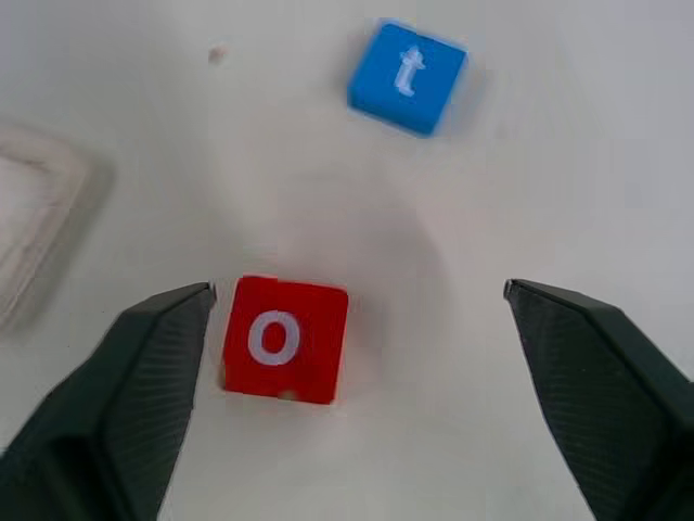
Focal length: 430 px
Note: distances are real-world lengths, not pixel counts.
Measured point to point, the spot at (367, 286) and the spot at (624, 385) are 0.09 metres apart.
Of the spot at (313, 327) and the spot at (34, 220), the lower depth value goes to the spot at (313, 327).
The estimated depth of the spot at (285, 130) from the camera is 0.16 metres.
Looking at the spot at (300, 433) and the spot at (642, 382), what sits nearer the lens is the spot at (642, 382).
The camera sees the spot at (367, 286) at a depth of 0.15 metres.
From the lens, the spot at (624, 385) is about 0.06 metres away.
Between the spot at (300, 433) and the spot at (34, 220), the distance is 0.11 metres.
